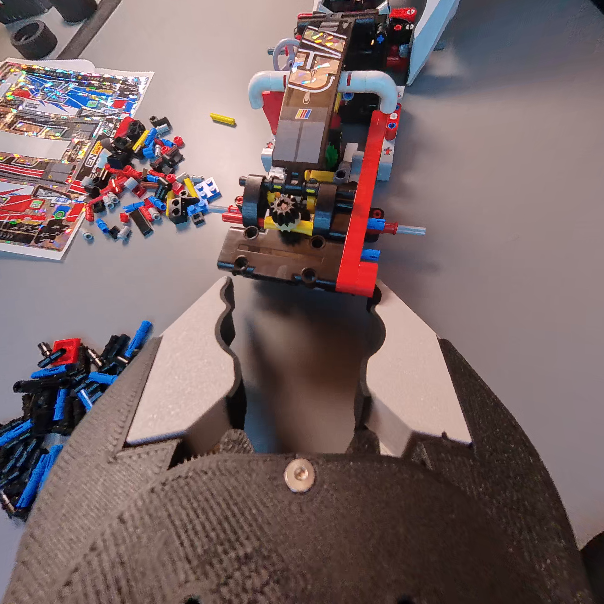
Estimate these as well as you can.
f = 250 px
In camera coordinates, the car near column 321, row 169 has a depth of 11 cm.
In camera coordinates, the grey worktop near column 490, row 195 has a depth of 16 cm.
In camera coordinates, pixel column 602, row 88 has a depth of 17 cm.
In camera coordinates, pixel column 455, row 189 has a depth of 17 cm.
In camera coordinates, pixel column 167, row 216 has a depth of 19 cm.
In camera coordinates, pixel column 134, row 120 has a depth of 22 cm.
